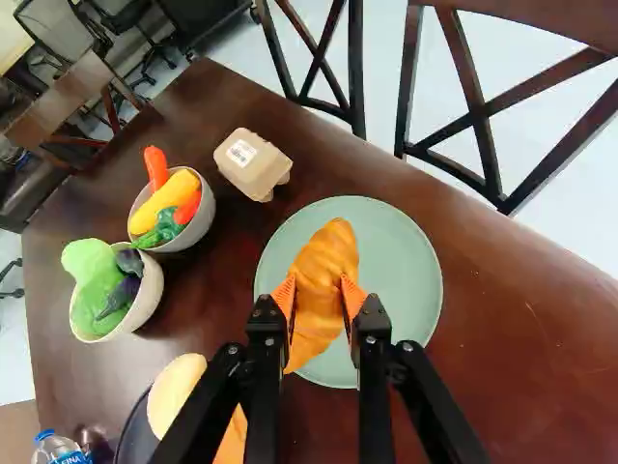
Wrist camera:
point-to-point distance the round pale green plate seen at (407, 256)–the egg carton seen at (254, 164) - 0.28 metres
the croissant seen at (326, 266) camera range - 0.19 metres
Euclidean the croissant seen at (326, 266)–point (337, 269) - 0.01 metres
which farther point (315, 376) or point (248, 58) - point (248, 58)
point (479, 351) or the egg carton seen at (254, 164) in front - point (479, 351)
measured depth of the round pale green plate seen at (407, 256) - 0.31 metres
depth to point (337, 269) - 0.19 metres
